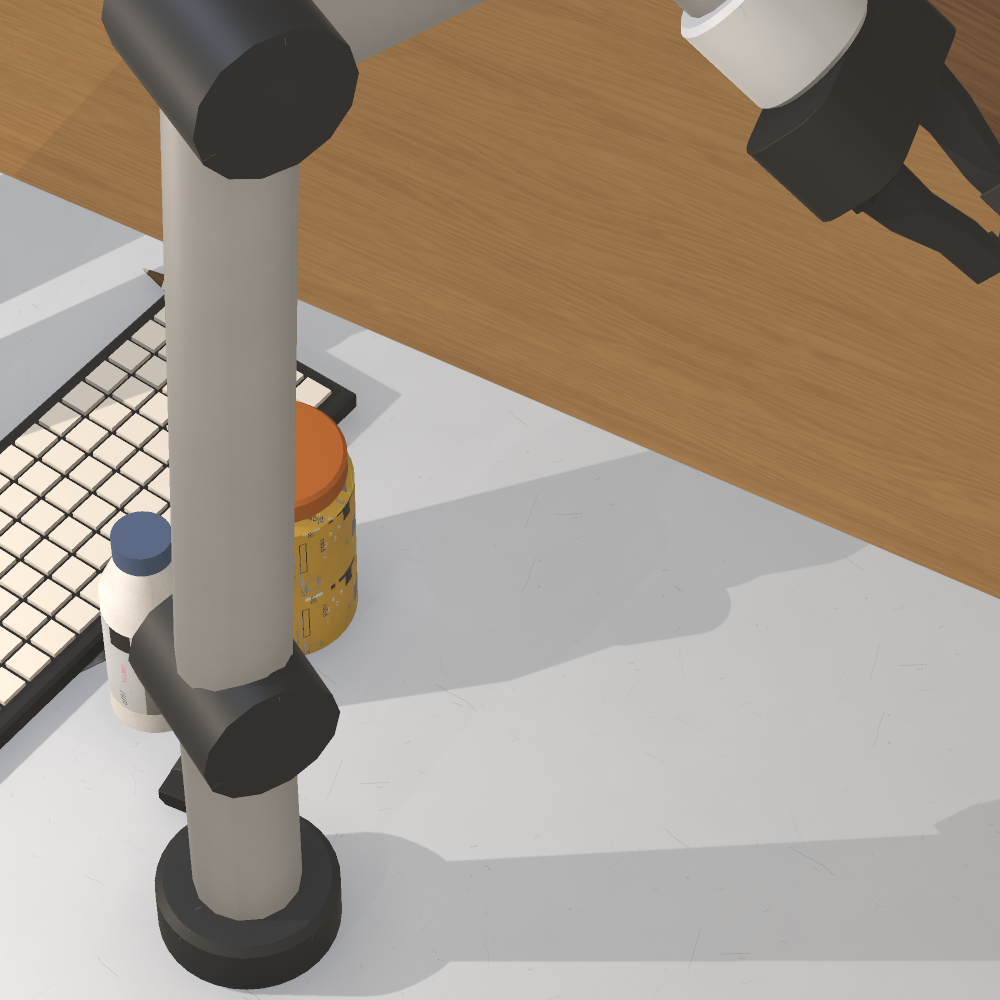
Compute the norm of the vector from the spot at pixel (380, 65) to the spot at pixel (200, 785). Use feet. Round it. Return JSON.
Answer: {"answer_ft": 6}
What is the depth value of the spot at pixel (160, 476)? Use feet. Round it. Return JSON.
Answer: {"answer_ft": 6}
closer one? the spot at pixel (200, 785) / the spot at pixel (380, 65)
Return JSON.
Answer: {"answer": "spot at pixel (200, 785)"}
